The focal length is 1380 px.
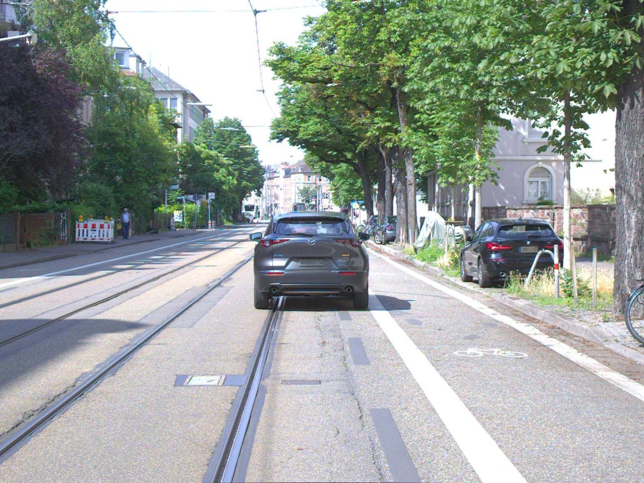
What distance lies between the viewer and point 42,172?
52.3m

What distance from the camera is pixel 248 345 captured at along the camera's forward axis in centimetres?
1539

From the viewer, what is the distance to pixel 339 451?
8.58 meters

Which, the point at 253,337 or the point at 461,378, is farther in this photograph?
the point at 253,337

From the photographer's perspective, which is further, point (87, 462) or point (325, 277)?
point (325, 277)

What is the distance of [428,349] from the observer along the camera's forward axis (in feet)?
49.7

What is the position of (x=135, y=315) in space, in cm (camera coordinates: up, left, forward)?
(-105, 268, 1977)

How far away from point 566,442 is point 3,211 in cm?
4374

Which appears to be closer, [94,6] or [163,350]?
[163,350]

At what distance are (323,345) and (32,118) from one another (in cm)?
3778

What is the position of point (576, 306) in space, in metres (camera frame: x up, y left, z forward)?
(-0.98, -3.85, 20.92)

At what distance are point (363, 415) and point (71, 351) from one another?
5488 millimetres

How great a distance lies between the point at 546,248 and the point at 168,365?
1586 centimetres

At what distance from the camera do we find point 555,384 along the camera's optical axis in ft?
40.3

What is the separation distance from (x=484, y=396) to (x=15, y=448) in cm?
422

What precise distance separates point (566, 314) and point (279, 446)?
35.3 ft

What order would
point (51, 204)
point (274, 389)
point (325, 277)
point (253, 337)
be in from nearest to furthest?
point (274, 389), point (253, 337), point (325, 277), point (51, 204)

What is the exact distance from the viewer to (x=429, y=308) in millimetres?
21618

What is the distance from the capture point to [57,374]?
1272cm

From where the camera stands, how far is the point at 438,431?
376 inches

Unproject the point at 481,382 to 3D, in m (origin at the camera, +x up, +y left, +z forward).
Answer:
(-1.25, -1.42, 12.27)

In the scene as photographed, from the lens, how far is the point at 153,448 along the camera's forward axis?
8.70 metres

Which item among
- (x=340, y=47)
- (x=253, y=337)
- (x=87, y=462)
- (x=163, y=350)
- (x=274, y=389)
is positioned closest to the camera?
(x=87, y=462)
